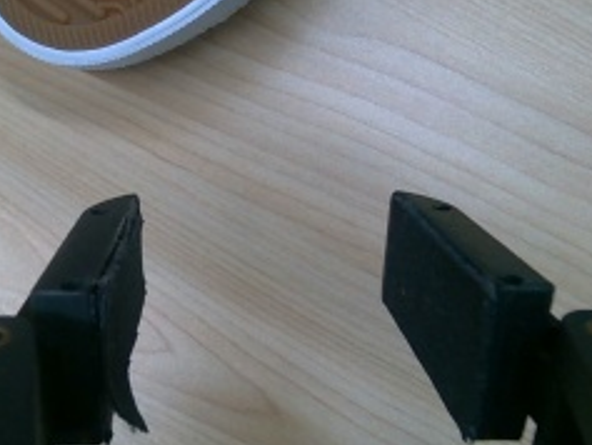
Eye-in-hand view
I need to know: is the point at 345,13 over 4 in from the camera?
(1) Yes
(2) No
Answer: (1) Yes
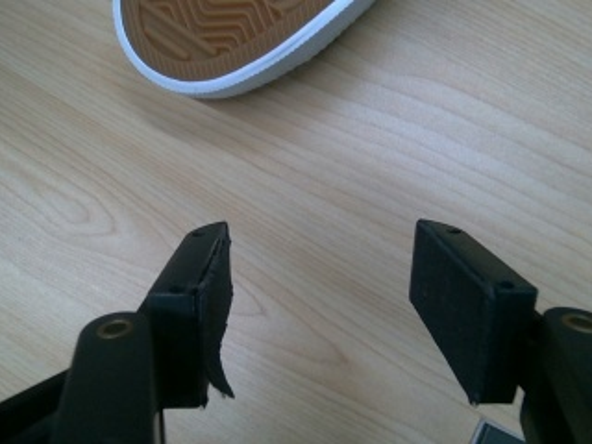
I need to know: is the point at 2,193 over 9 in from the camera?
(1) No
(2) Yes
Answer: (1) No
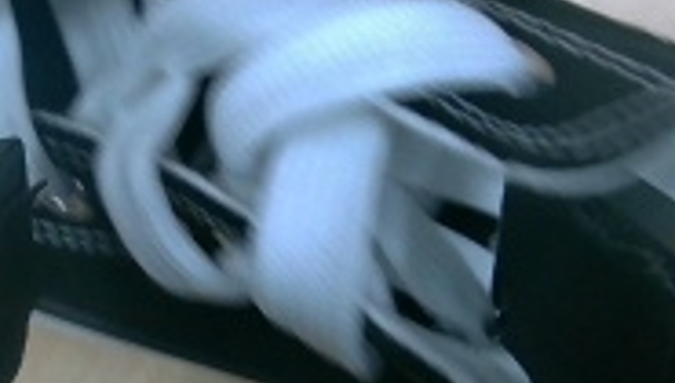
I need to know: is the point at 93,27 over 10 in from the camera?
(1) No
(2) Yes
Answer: (1) No
